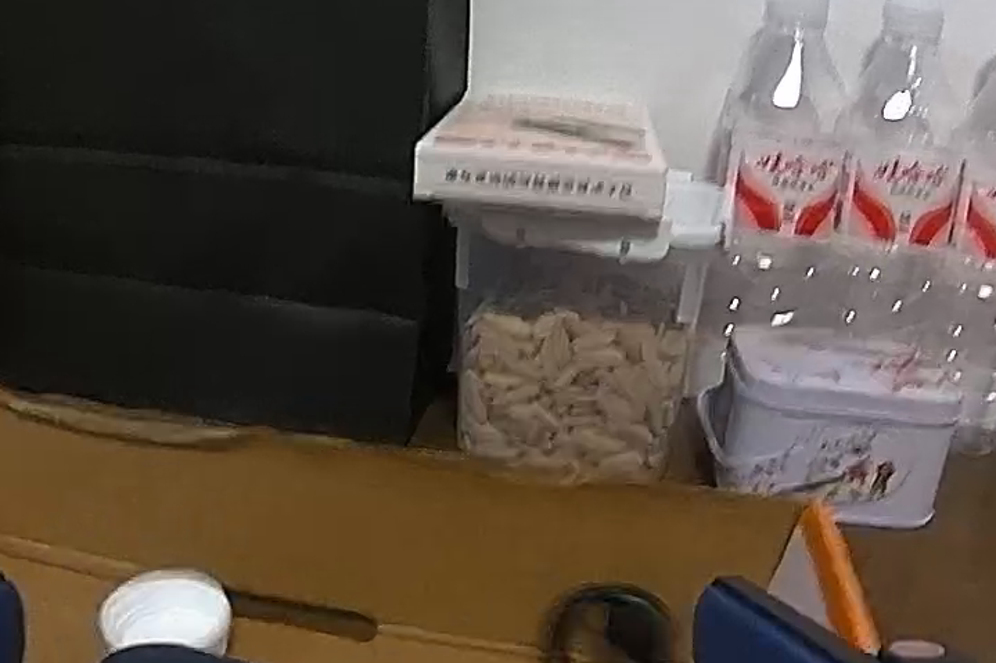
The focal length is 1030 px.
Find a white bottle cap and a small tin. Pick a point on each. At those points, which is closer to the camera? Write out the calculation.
White bottle cap: at (168, 612), depth ≈ 31.3 cm
Small tin: at (833, 436), depth ≈ 40.8 cm
Comparison: 31.3 < 40.8
Closer: white bottle cap
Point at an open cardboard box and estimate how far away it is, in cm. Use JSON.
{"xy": [362, 519], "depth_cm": 32.8}
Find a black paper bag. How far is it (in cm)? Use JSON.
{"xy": [209, 118], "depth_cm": 45.9}
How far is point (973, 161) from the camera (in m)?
0.45
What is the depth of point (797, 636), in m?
0.11
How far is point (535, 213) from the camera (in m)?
0.40
